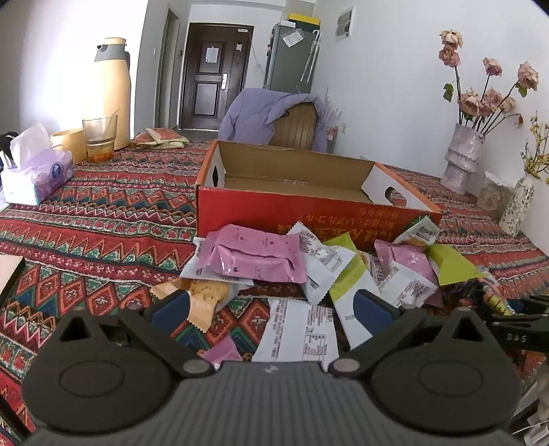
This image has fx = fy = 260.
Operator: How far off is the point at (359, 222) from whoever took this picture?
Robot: 28.9 cm from the camera.
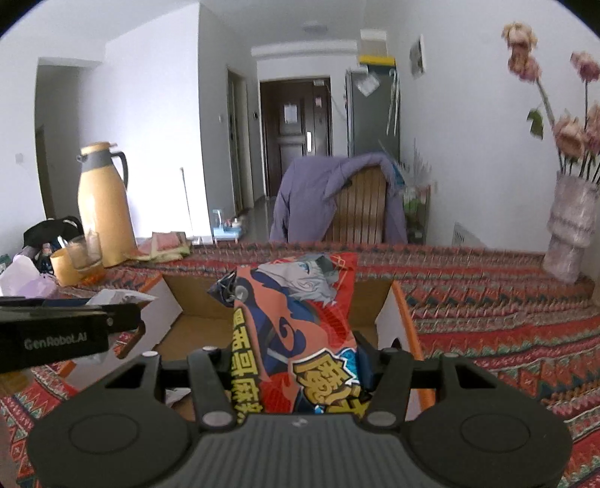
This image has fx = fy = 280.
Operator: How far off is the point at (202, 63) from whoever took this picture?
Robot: 212.0 cm from the camera.
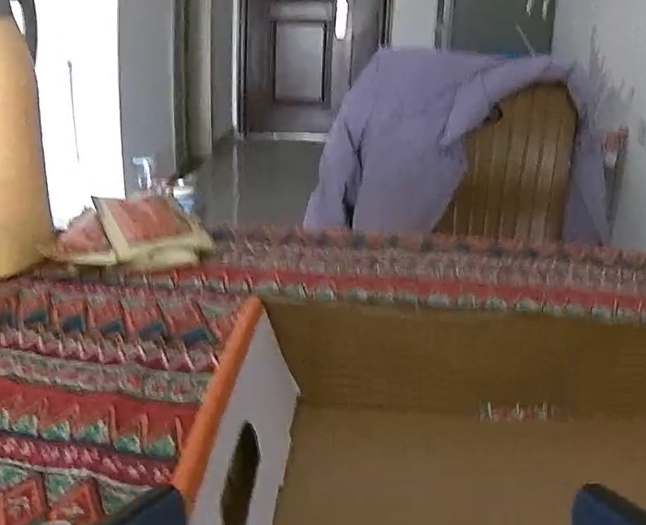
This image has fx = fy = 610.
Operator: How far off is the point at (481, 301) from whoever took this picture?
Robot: 49.4 cm from the camera.
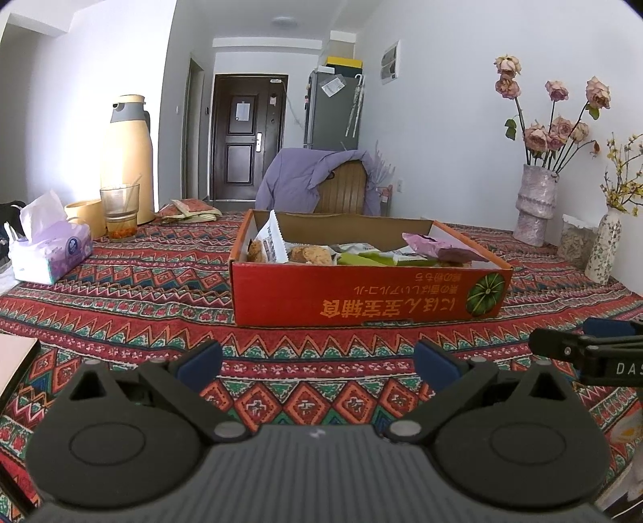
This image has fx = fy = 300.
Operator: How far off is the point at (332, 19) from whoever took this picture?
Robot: 272.5 cm from the camera.
